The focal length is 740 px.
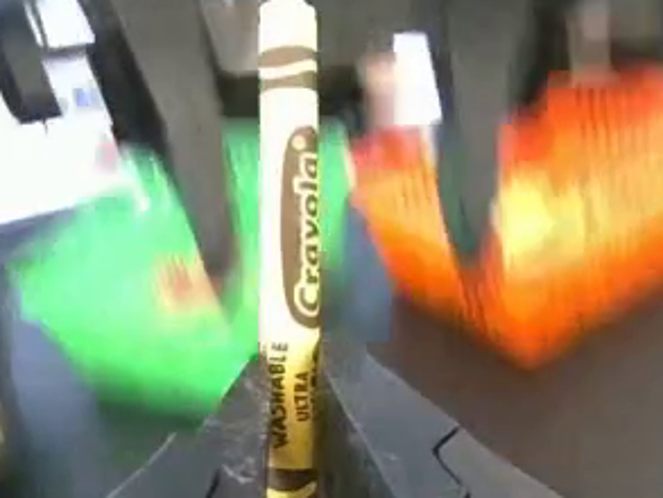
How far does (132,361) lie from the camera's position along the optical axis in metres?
0.31

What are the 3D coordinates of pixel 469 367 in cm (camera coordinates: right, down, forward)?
(5.5, 4.9, 31.9)

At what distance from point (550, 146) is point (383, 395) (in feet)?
1.20

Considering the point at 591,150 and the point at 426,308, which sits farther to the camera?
the point at 591,150

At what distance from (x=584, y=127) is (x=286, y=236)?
34.9 cm

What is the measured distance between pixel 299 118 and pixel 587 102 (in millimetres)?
343

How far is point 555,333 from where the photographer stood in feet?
1.07

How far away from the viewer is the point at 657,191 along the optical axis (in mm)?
325

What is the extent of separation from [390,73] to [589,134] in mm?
272

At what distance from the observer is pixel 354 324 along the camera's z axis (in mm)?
354

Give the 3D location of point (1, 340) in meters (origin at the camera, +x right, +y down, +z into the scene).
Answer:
(-0.153, 0.043, 0.320)

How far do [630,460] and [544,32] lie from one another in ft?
0.53

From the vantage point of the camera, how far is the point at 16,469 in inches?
11.41

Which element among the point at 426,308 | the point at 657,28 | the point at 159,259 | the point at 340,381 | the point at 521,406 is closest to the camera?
the point at 340,381

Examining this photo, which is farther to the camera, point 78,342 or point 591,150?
point 591,150

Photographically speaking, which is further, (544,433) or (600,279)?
(600,279)

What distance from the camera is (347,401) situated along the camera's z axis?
0.09 metres

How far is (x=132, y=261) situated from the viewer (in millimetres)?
377

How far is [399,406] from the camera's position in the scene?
8.7 cm

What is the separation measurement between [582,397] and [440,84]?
17.7 centimetres

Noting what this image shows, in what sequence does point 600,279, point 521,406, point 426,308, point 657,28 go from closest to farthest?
point 657,28 → point 521,406 → point 600,279 → point 426,308

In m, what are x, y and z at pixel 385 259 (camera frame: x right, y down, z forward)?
(0.026, 0.005, 0.399)

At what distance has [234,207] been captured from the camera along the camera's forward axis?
0.16m
